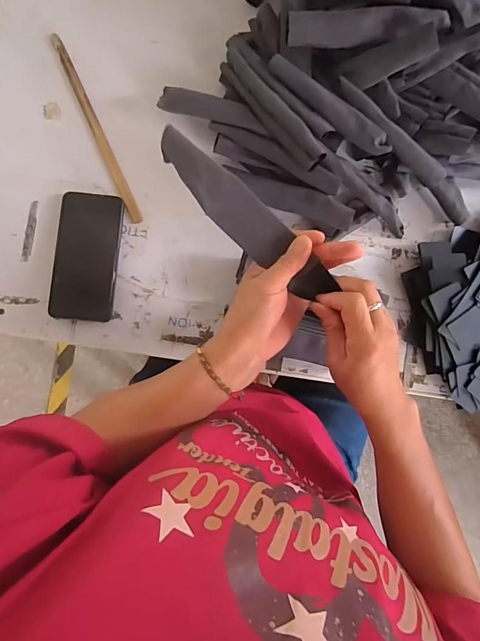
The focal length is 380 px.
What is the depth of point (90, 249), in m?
0.486
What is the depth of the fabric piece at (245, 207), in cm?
35.6
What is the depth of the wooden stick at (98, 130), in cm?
50.4
